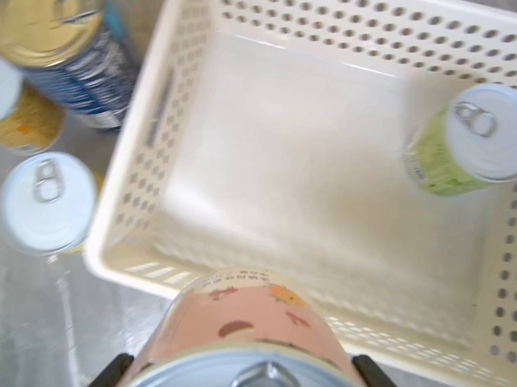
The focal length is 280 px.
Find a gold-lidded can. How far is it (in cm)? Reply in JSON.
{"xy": [49, 21], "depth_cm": 19.2}
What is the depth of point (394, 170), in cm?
28.0
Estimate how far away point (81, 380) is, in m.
0.26
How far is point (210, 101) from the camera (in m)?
0.29
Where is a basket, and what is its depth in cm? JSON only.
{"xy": [301, 65], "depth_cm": 29.3}
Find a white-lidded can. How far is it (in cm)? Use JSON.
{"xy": [49, 195], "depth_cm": 22.5}
